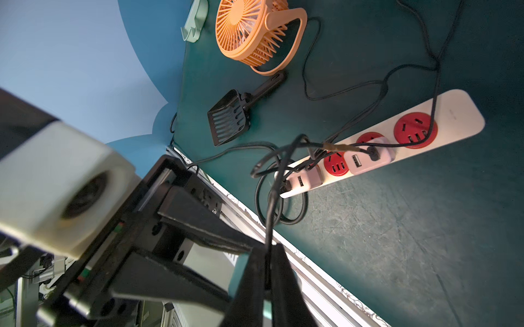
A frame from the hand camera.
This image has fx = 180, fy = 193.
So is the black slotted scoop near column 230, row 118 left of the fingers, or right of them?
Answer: I'd say left.
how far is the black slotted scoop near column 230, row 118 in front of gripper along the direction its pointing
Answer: I'd say 0.363 metres.
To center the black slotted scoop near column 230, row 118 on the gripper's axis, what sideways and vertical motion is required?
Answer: Go 0.083 metres to the left and 0.035 metres down.
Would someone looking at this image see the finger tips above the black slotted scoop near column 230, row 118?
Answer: No.
